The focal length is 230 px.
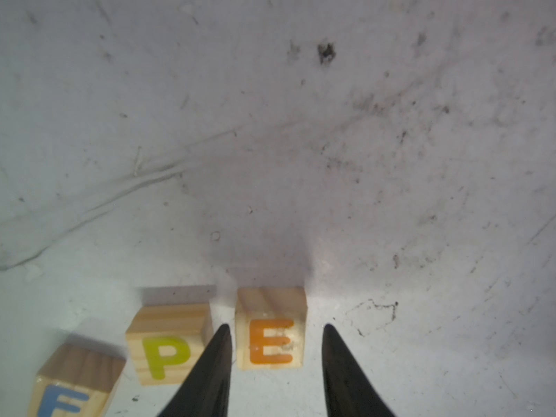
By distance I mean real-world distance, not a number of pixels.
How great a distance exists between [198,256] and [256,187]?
3.7 centimetres

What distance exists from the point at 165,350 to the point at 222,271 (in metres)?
0.037

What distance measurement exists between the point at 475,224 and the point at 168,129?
12.9 cm

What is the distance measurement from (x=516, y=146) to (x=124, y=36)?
0.468ft

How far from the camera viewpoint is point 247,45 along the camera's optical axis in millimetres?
73

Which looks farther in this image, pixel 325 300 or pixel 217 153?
pixel 325 300

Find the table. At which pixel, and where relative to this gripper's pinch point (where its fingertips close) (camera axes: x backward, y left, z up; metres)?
[348, 162], offset (0.008, -0.026, 0.066)

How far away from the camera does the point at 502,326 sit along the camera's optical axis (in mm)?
124

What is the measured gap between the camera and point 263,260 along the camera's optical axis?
0.101 meters

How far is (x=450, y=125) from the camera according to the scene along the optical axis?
8.5 cm

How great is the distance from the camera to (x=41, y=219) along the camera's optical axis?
89mm

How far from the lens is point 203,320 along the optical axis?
0.324ft

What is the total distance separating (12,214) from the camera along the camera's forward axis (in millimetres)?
88

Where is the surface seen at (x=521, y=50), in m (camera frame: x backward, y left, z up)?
(-0.078, -0.082, 0.050)

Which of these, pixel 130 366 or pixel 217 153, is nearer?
pixel 217 153

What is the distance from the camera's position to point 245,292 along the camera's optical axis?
10.4 centimetres

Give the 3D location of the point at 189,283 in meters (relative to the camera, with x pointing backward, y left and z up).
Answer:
(-0.103, 0.038, -0.030)

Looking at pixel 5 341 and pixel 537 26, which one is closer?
pixel 537 26
